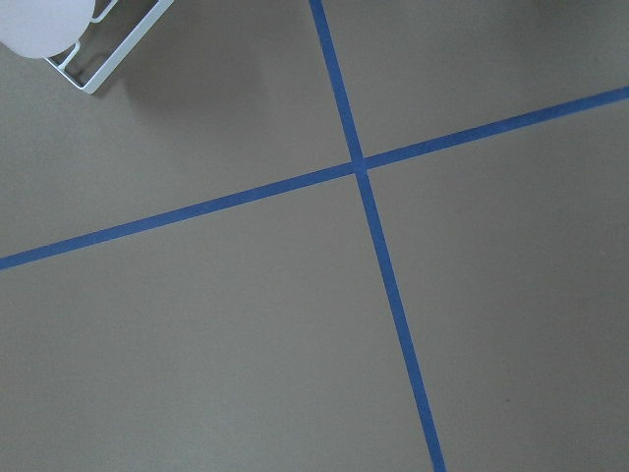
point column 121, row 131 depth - 0.39 meters.
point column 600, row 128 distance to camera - 0.37 meters.
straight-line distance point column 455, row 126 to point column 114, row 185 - 0.29 meters.
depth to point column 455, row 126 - 0.37 meters.
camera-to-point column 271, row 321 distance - 0.38 meters.
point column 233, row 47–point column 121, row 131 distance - 0.12 meters.
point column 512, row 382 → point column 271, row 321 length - 0.20 meters.
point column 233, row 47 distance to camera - 0.38 meters.
